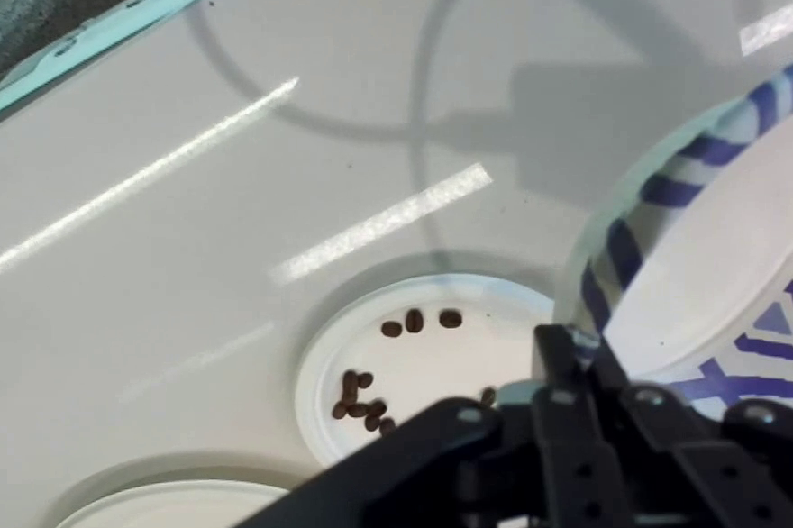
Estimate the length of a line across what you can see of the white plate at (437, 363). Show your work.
Actual size ≈ 12.6 cm
Edge pixels: (296, 403), (540, 294)
Size in pixels = √((540 − 296)² + (403 − 294)²) = 267 px
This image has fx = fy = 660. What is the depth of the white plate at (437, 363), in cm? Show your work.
Depth = focal length × actual size / size in pixels = 660 × 12.6 / 267 = 31.1 cm
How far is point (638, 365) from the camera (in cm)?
23.5
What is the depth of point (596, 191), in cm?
27.1
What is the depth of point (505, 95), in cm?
24.8
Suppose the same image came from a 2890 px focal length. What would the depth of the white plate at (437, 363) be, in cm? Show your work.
Depth = focal length × actual size / size in pixels = 2890 × 12.6 / 267 = 136.4 cm
